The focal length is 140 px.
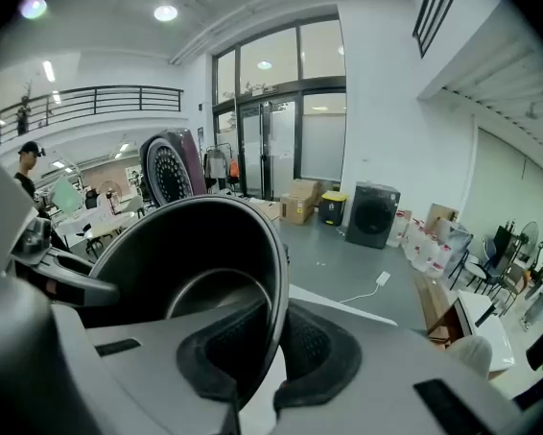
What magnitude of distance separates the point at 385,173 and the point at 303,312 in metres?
2.768

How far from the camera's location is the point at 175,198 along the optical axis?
1.131 ft

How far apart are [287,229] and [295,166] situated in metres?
1.473

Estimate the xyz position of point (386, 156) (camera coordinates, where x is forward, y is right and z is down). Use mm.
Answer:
(1895, 1836, -1013)

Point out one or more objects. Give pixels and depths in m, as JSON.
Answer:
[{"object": "pot", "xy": [199, 261], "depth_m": 0.184}]

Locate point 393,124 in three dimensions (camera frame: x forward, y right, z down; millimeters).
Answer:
(1659, 1900, -1488)

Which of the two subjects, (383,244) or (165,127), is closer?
(383,244)

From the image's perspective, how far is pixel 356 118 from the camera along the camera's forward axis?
76.97 inches

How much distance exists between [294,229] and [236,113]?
316.1 centimetres

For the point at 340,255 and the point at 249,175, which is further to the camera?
the point at 249,175

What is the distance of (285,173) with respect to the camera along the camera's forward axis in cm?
322.9

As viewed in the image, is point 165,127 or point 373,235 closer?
point 373,235

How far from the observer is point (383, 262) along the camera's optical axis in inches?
60.46

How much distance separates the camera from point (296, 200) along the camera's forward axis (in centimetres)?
242.3

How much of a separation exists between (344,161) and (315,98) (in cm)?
143.5

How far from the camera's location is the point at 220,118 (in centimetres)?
349.1

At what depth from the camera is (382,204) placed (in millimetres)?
1602

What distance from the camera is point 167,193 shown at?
0.356 m
